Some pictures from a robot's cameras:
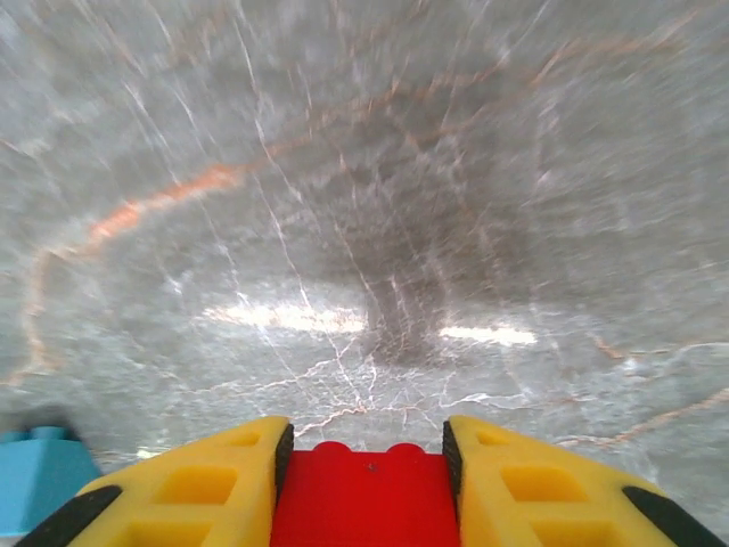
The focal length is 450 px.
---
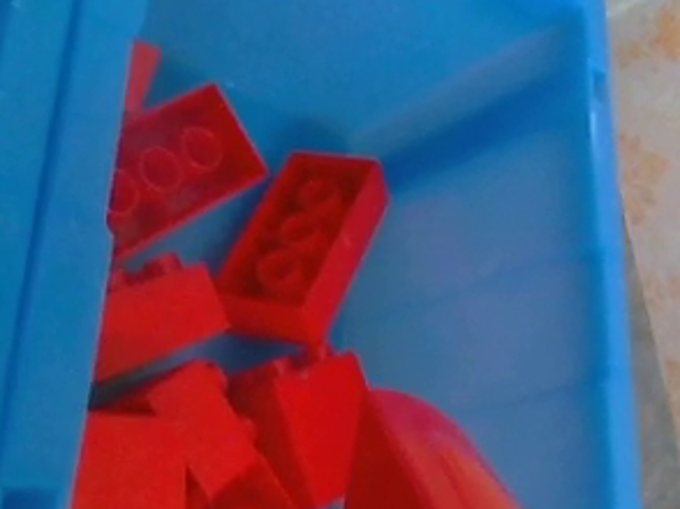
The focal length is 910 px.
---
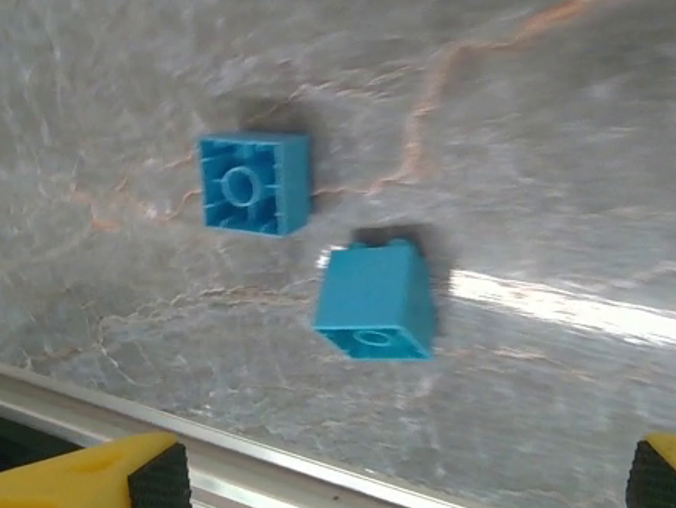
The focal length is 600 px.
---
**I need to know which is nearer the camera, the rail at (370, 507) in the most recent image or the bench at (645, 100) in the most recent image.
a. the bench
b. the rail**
a. the bench

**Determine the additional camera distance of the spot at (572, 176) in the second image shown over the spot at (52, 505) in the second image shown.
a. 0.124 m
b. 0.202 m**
a. 0.124 m

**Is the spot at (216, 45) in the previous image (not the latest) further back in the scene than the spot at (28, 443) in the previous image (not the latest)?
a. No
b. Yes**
b. Yes

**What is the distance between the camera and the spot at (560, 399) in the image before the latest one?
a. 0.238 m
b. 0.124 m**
a. 0.238 m

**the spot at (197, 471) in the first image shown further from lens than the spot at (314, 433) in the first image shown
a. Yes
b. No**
b. No

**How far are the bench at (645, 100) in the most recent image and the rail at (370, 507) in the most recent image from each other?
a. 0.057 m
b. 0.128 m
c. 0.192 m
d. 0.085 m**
c. 0.192 m

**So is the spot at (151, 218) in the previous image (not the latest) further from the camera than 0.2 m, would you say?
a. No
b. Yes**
b. Yes

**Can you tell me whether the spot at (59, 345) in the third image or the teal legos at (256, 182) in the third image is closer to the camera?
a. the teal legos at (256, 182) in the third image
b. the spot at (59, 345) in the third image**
a. the teal legos at (256, 182) in the third image

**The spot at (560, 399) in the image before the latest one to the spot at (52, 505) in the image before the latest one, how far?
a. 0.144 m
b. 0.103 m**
a. 0.144 m

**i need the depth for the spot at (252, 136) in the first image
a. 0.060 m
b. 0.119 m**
b. 0.119 m

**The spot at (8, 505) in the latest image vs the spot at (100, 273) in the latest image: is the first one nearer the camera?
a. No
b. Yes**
b. Yes

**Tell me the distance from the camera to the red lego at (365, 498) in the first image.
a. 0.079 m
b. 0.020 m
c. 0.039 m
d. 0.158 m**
a. 0.079 m

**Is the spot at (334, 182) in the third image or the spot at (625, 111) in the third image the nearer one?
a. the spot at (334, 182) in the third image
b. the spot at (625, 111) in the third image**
b. the spot at (625, 111) in the third image

